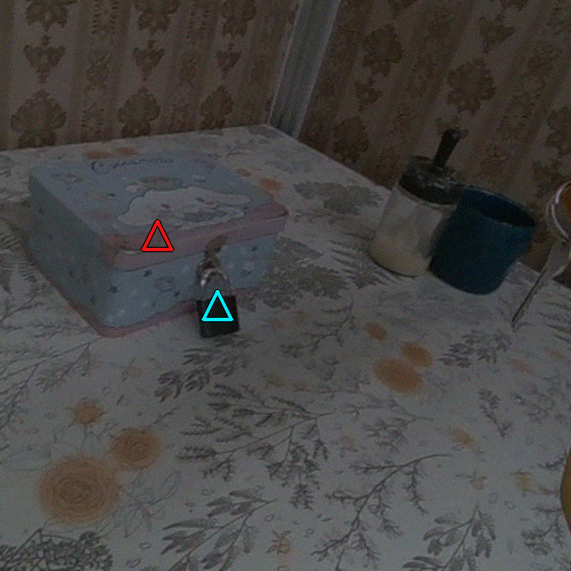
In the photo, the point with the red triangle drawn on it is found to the left of the gripper.
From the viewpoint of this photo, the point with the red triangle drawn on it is 0.415 m away.
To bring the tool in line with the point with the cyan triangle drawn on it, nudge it left.
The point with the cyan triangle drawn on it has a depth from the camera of 0.452 m.
